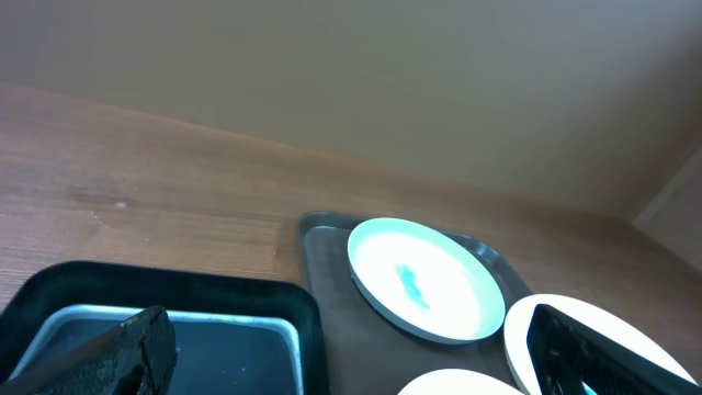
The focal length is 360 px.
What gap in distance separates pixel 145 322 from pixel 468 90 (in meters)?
0.65

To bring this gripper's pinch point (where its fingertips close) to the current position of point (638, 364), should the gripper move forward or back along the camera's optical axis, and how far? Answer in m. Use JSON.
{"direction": "back", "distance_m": 0.032}

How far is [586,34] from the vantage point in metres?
0.62

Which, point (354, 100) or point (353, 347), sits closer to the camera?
point (353, 347)

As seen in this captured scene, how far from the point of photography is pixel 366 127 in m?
0.64

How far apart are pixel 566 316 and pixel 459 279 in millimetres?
366

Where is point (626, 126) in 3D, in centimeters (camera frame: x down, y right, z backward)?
(-15.1, 58.4, -74.8)

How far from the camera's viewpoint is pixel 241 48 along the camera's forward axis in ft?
1.74

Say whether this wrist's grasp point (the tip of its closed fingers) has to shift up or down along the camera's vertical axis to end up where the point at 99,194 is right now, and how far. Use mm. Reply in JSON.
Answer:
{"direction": "up", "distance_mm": 37}

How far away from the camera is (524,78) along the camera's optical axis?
2.111 ft

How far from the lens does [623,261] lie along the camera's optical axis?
0.68m

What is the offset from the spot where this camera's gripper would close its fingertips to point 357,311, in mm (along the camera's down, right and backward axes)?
(74, 6, -243)

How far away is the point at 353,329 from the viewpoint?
31.9cm

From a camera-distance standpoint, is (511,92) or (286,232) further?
(511,92)

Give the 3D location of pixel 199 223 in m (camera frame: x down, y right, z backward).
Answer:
(0.027, -0.160, -0.372)

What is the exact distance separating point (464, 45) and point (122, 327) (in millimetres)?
632

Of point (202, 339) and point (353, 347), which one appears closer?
point (202, 339)

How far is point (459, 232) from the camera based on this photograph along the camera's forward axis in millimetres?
556

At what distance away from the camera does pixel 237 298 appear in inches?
10.99

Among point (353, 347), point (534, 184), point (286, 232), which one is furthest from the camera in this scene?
point (534, 184)

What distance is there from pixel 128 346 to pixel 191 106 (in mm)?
554

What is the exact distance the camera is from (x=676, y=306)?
23.09 inches

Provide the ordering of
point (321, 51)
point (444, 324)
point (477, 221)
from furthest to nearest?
1. point (477, 221)
2. point (321, 51)
3. point (444, 324)

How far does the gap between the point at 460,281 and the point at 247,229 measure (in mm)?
258

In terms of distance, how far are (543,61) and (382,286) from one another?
52.7 cm

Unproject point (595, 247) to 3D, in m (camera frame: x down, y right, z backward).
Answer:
(0.097, 0.476, -0.690)

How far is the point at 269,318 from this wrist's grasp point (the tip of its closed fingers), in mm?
216
